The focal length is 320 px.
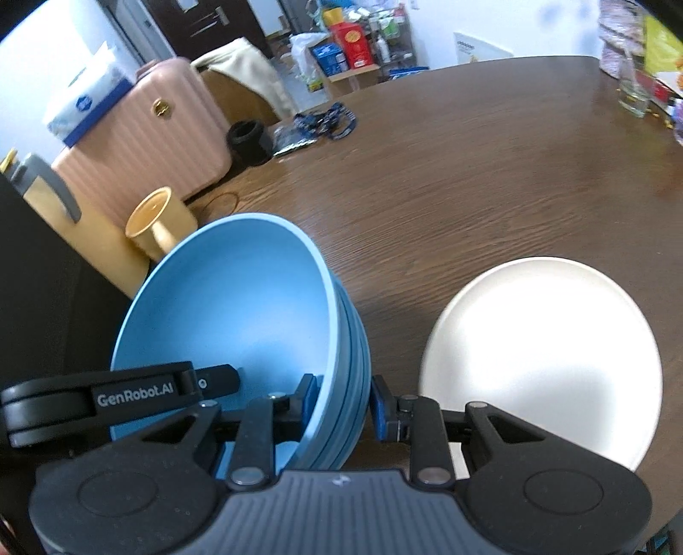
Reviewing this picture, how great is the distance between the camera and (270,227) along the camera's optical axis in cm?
13.5

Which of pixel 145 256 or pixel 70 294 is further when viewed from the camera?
pixel 145 256

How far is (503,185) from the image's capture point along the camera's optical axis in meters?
0.321

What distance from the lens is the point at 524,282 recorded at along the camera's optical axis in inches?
9.07

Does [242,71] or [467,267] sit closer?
[467,267]

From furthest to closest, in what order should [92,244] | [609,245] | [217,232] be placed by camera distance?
[92,244] → [609,245] → [217,232]

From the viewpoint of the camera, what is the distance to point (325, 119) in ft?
1.525

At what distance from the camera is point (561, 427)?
19.5 cm

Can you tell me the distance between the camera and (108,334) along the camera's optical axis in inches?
12.33

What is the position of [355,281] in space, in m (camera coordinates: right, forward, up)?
(0.013, 0.318, 0.026)

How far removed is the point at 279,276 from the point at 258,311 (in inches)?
1.05

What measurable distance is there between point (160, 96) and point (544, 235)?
52.4 cm

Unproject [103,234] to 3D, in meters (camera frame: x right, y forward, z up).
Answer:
(-0.345, 0.353, 0.106)

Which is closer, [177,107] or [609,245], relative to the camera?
[609,245]

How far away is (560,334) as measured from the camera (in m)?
0.223

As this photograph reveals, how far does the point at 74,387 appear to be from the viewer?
0.230ft

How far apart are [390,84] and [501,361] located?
1.861 ft

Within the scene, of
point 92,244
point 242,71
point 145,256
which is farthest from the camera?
point 242,71

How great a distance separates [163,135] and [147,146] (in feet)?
0.106

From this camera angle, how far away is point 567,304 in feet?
0.735

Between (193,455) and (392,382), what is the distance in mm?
217

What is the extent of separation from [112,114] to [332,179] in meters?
0.356

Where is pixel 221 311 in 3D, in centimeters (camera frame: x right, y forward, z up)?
(-7.1, 17.7, -0.2)
